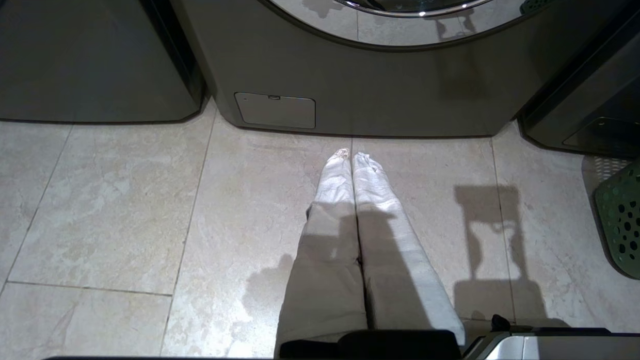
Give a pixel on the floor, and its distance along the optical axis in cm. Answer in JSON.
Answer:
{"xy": [118, 202], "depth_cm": 72.8}

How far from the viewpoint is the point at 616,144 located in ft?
2.366

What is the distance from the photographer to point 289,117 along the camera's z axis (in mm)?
724

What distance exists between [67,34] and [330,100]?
0.444 m

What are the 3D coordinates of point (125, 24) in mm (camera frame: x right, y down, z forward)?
(-305, -244, 533)

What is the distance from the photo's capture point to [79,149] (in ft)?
2.536

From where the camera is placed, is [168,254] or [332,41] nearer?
[332,41]

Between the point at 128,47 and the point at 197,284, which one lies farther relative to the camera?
the point at 197,284

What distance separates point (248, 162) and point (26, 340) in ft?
1.755

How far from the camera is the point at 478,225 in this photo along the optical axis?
711mm

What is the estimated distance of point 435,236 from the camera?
0.702 metres

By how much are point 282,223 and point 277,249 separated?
0.056 metres

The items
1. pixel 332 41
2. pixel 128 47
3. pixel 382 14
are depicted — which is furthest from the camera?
pixel 128 47

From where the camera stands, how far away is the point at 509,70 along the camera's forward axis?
57.2 cm

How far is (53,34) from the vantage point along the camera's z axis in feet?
1.780

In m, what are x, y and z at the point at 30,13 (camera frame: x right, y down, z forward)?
(-0.429, -0.247, 0.506)

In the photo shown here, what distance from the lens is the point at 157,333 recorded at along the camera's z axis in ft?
2.068

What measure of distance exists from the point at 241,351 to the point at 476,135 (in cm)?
68.3
